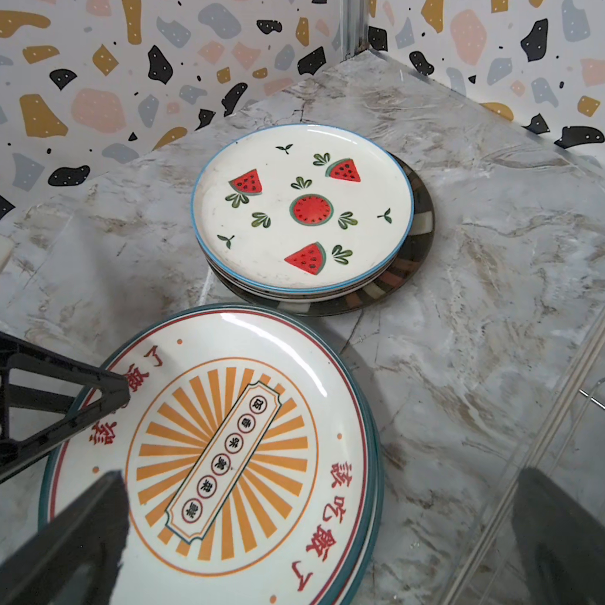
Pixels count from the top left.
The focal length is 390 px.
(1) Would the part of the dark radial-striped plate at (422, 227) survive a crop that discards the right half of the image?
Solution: no
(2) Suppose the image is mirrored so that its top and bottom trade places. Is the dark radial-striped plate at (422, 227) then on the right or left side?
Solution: right
